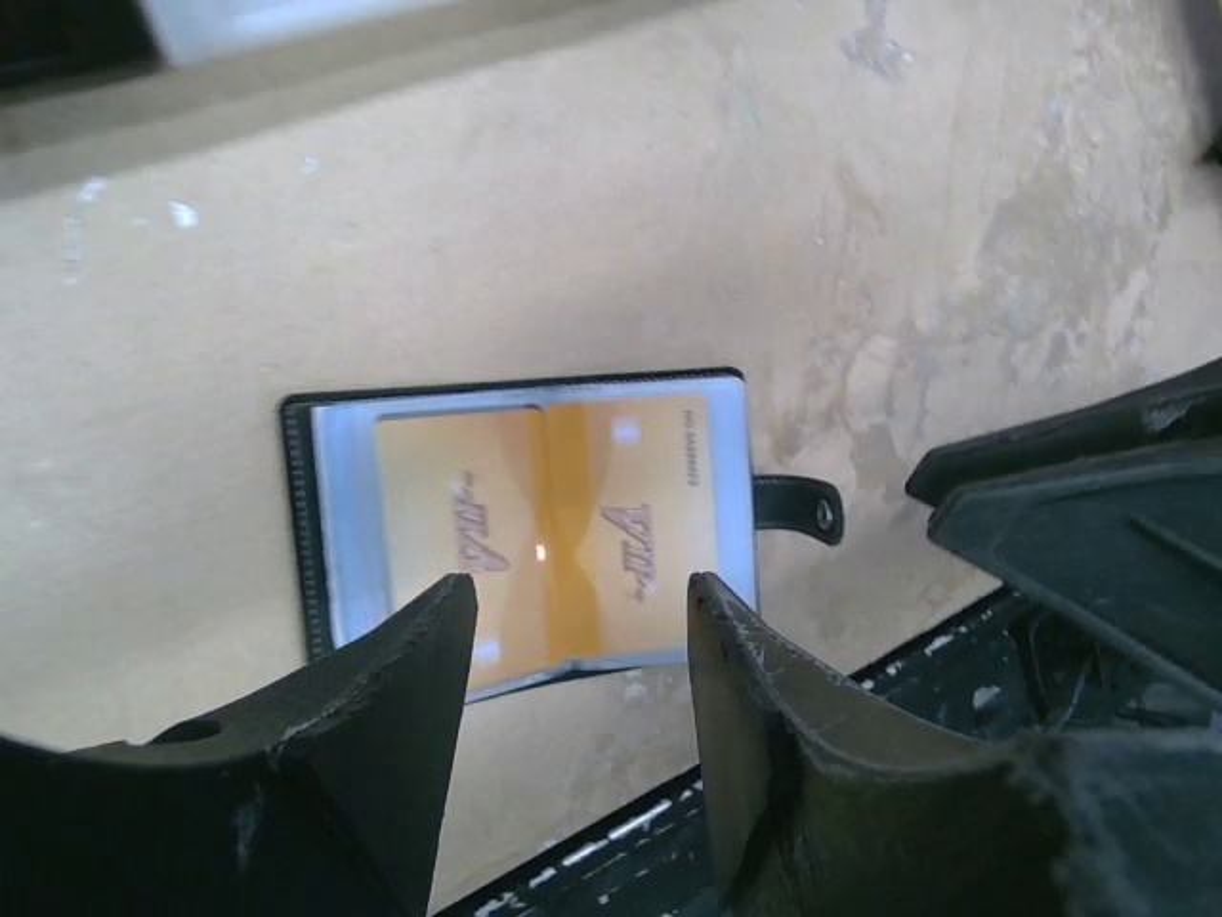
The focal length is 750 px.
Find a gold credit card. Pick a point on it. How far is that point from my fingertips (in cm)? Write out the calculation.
Where the fingertips would meet: at (579, 590), depth ≈ 14.8 cm
Gold credit card: at (575, 507), depth ≈ 24.7 cm
Ahead = object depth − fingertip depth = 24.7 − 14.8 = 9.9 cm
Right of the fingertips ≈ -0.7 cm
Down from the fingertips ≈ -1.1 cm
Distance = √(ahead² + right² + down²) = √(9.9² + (-0.7)² + (-1.1)²) = 10.0 cm
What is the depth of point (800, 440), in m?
0.299
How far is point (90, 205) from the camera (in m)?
0.197
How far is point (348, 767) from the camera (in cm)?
7.5
